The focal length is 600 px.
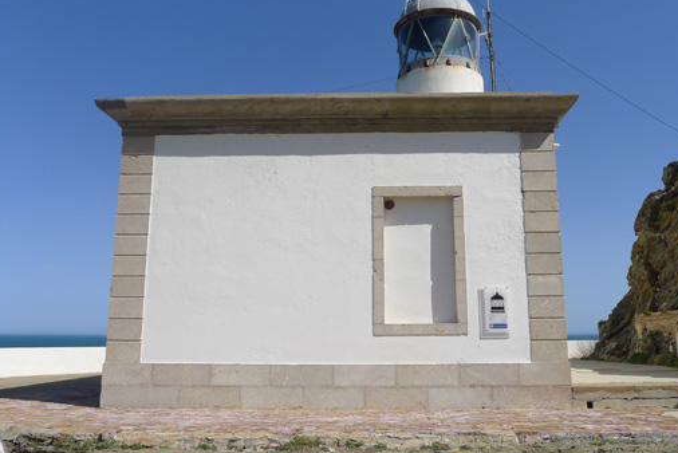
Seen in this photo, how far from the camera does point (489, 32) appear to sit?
17.0 metres

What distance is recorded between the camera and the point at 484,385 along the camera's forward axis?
7665 mm

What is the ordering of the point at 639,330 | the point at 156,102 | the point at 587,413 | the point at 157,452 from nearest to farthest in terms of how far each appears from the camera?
the point at 157,452 < the point at 587,413 < the point at 156,102 < the point at 639,330

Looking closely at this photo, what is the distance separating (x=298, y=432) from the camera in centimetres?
604

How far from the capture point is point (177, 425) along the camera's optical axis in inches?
257

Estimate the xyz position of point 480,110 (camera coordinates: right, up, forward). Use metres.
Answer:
(1.97, 1.62, 8.14)

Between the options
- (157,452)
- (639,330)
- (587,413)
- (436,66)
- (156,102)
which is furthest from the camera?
(639,330)

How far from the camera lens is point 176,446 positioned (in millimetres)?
5716

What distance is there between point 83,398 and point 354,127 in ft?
18.8

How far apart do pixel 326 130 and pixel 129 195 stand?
2920 mm

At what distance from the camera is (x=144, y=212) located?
334 inches

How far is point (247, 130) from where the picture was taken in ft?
28.0

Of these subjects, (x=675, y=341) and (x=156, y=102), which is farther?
(x=675, y=341)

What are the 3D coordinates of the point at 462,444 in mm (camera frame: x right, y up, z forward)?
(1166, -2039, 5605)

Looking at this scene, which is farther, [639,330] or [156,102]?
[639,330]

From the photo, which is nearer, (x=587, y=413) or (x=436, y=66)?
(x=587, y=413)

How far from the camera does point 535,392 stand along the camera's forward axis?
760 centimetres

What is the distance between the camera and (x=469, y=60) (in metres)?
12.3

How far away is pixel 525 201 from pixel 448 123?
1.52 meters

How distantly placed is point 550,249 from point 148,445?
17.5 ft

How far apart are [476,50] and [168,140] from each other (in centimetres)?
722

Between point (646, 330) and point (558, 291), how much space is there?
939cm

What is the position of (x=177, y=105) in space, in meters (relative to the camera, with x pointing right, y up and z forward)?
(-2.27, 1.71, 8.45)
